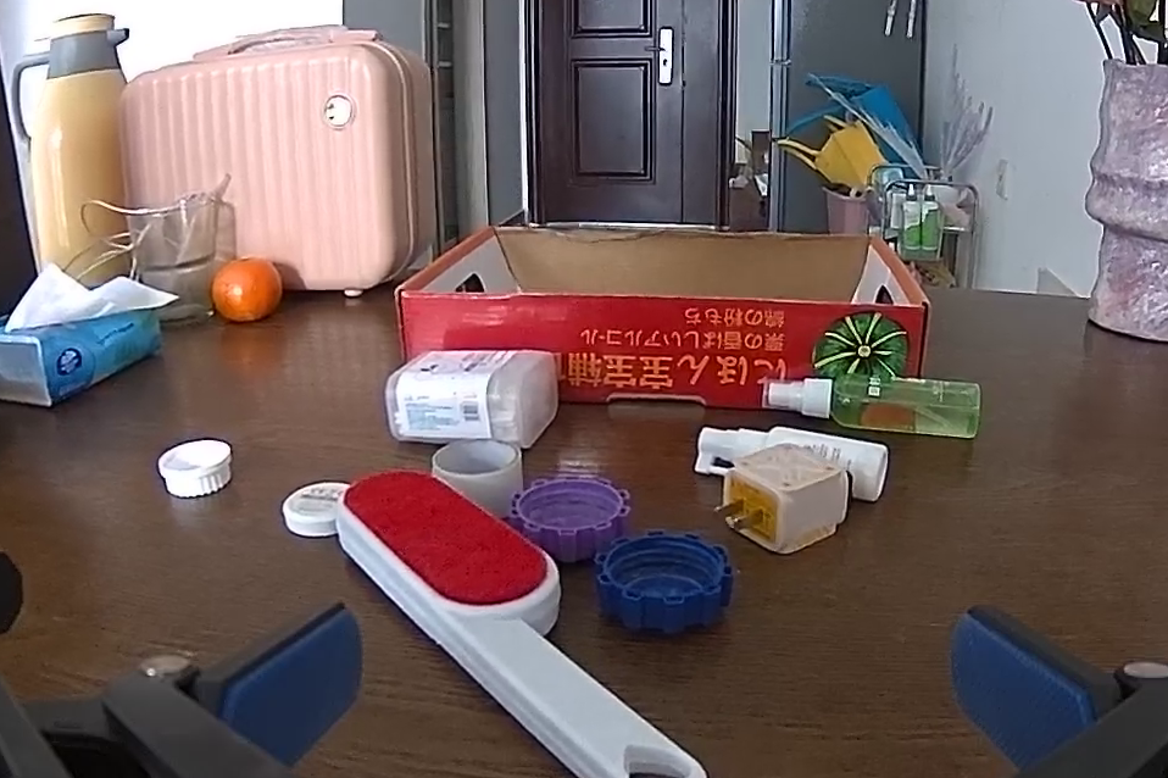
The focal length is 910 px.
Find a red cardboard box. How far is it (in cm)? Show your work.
Location: (715, 317)
Endpoints: (397, 307), (926, 326)
Size in pixels = √((926 − 397)² + (326 − 307)²) = 529 px
Real size ≈ 32.4 cm
Depth = focal length × real size ÷ size in pixels = 910 × 32.4 ÷ 529 = 55.7 cm
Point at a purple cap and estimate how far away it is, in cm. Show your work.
Location: (572, 516)
Endpoints: (509, 518), (627, 518)
Size in pixels = 627 − 509 = 118 px
Real size ≈ 5.1 cm
Depth = focal length × real size ÷ size in pixels = 910 × 5.1 ÷ 118 = 39.3 cm
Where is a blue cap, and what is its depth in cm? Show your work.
Location: (660, 582)
Endpoints: (595, 583), (733, 583)
Size in pixels = 733 − 595 = 138 px
Real size ≈ 5.2 cm
Depth = focal length × real size ÷ size in pixels = 910 × 5.2 ÷ 138 = 34.3 cm
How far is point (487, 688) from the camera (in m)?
0.308
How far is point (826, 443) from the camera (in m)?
0.446
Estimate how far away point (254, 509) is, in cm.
43.1
